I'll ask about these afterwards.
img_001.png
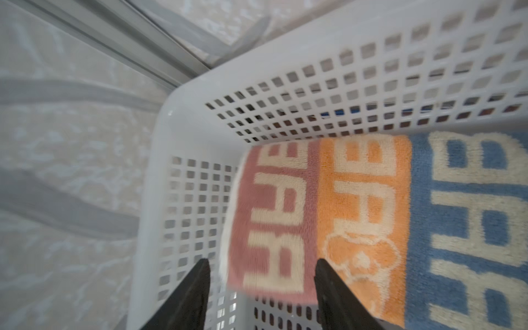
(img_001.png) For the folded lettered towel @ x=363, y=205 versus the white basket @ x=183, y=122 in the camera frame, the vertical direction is down.
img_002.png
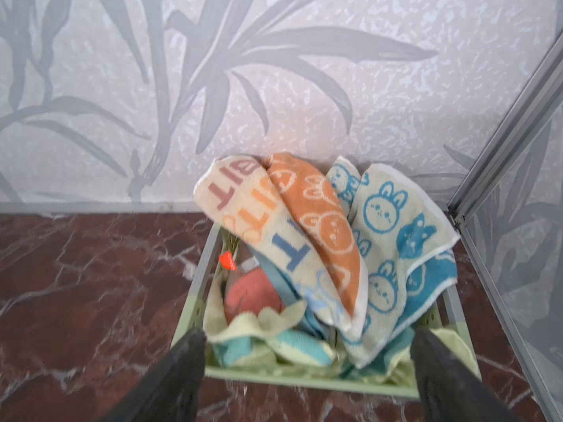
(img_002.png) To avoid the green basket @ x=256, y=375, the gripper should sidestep right.
